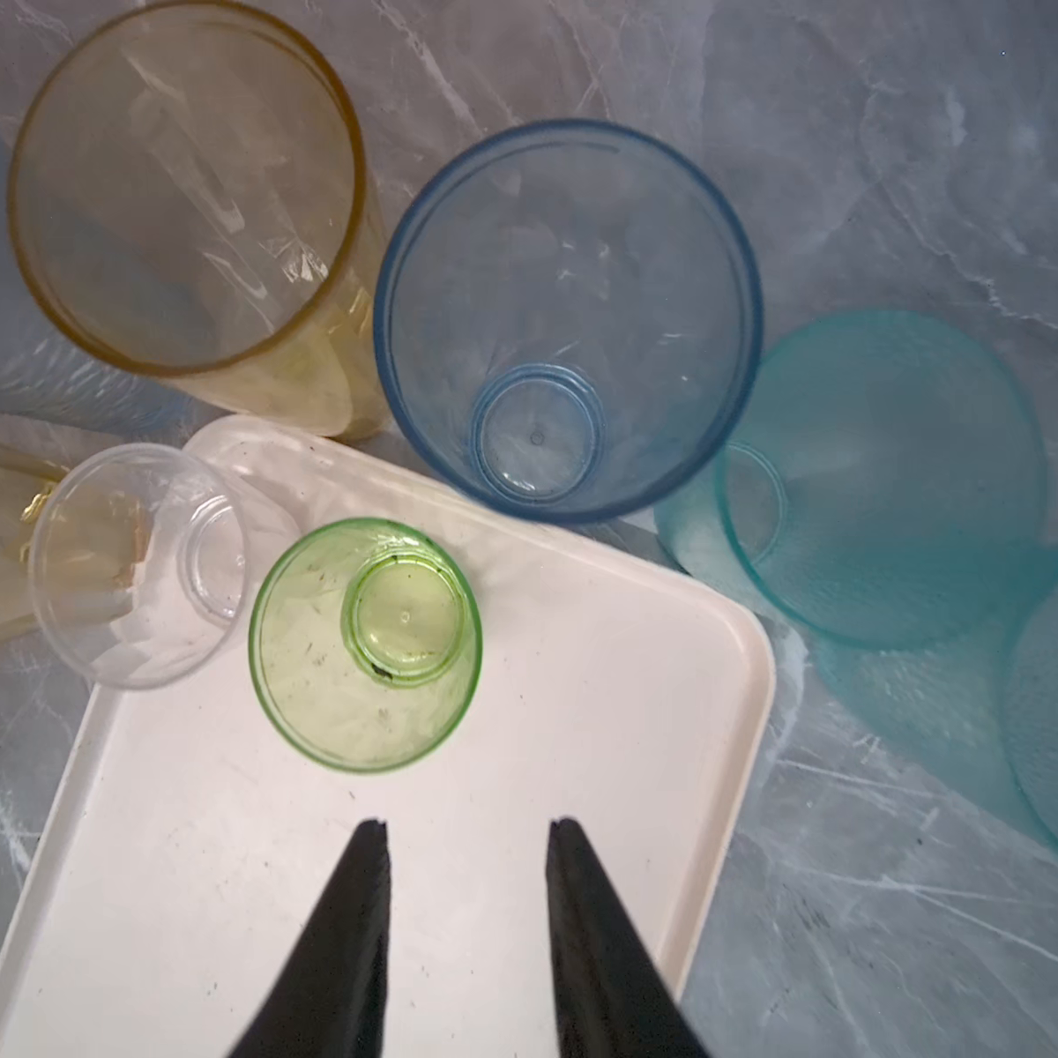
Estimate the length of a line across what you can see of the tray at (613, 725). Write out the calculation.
True span ≈ 27.3 cm
Edges: (83, 725), (696, 940)
Span in the image = √((696 − 83)² + (940 − 725)²) = 650 px
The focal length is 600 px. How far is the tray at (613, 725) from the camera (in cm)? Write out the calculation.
Depth = focal length × true span / span in the image = 600 × 27.3 / 650 = 25.2 cm
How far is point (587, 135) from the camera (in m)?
0.128
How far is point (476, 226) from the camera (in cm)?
14.0
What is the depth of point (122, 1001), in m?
0.260
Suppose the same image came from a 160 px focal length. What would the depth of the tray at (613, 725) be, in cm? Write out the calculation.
Depth = focal length × true span / span in the image = 160 × 27.3 / 650 = 6.7 cm
